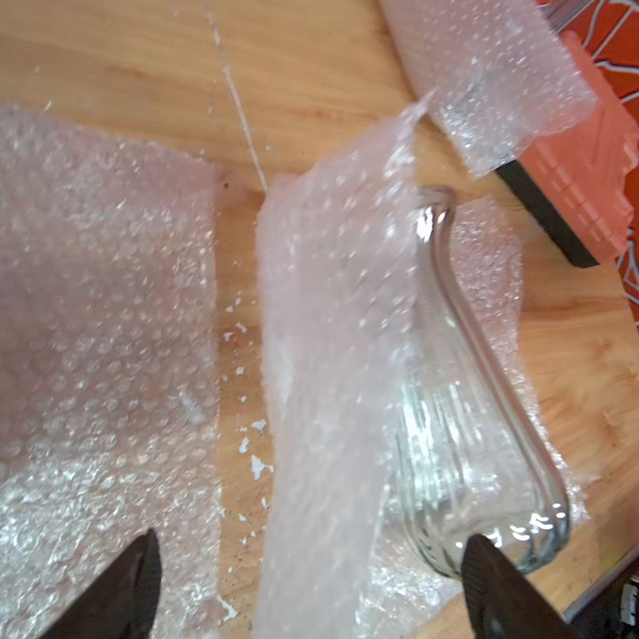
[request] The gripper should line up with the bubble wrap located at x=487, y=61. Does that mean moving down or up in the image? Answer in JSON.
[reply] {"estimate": "up"}
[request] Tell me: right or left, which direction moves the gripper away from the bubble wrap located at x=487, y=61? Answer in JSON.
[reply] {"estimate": "left"}
